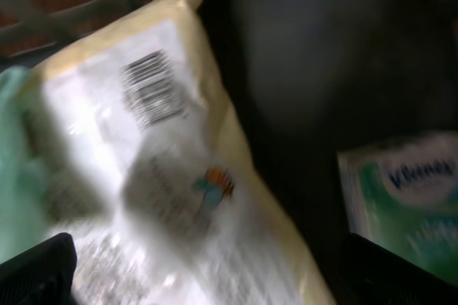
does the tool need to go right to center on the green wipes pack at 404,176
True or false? True
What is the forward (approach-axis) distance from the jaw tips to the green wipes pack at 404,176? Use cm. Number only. 3.6
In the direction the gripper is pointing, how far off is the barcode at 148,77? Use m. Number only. 0.037
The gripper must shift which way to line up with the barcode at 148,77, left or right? left
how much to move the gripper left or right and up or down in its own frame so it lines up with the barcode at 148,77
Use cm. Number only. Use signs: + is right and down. [-2.1, -5.2]
